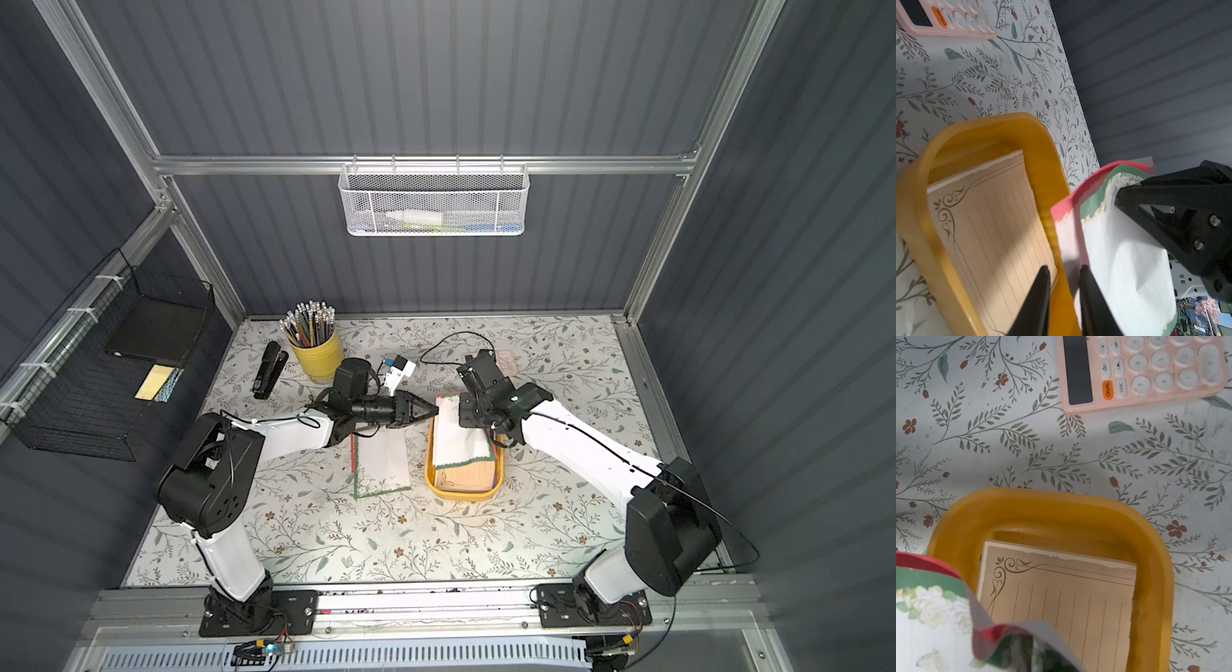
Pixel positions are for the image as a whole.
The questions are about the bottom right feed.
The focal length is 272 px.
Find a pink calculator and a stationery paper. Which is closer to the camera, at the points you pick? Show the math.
Pink calculator: pixel (1141, 352), depth ≈ 24.4 cm
Stationery paper: pixel (913, 654), depth ≈ 11.2 cm
Depths: 11.2 < 24.4
Closer: stationery paper
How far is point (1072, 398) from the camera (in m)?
0.25
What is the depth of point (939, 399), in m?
0.29
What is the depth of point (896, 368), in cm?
30.5
